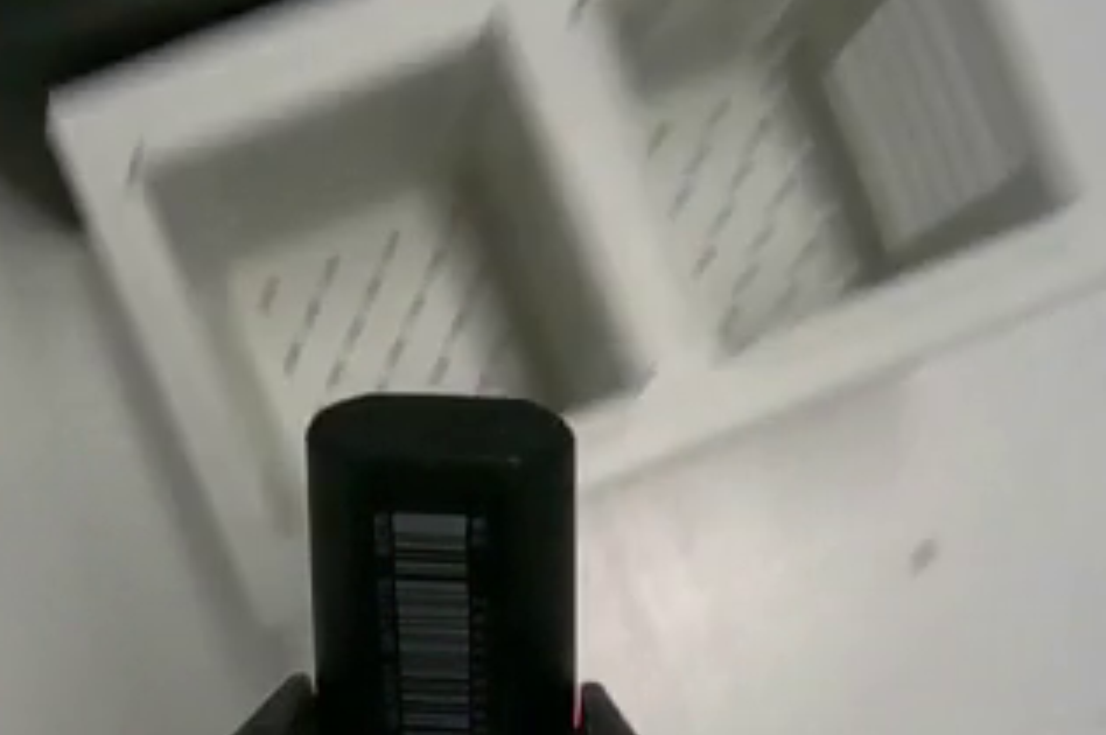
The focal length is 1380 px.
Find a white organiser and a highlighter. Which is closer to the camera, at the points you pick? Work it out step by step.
White organiser: at (642, 187), depth ≈ 26.2 cm
Highlighter: at (442, 495), depth ≈ 12.3 cm
Compare the depths: 12.3 < 26.2
Closer to the camera: highlighter
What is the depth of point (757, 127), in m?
0.371
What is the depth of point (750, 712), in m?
0.397
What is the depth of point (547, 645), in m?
0.132
